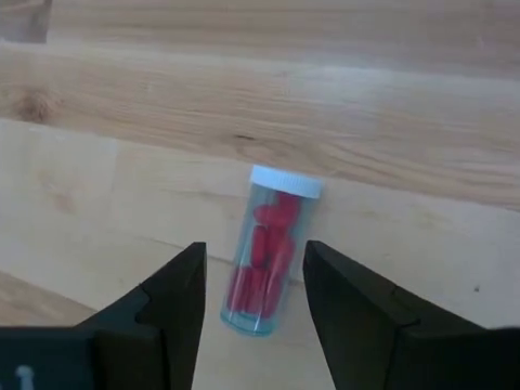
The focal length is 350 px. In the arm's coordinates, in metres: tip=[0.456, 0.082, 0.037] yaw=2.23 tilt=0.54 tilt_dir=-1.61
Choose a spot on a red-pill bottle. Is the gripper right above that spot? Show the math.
Red-pill bottle: at (285, 191)
Spot straight below the gripper: (280, 244)
Error right in the picture ≈ 0.005 m
Error up in the picture ≈ 0.021 m
Picture right, in the arm's axes = (cos(yaw), sin(yaw)) = (cos(2.23), sin(2.23)) = (-0.612, 0.790)
Picture up, in the arm's axes = (-sin(yaw), cos(yaw)) = (-0.790, -0.612)
Move = error right × picture right + error up × picture up = 0.005 × (-0.612, 0.790) + 0.021 × (-0.790, -0.612) = (-0.020, -0.009) m
Goal = tip + move = (0.456, 0.082) + (-0.020, -0.009) = (0.436, 0.073) m
Length of the move = √((-0.020)² + (-0.009)²) = 0.022 m
Lined up (within 0.02 m)? 0.022 ≥ 0.02, so no
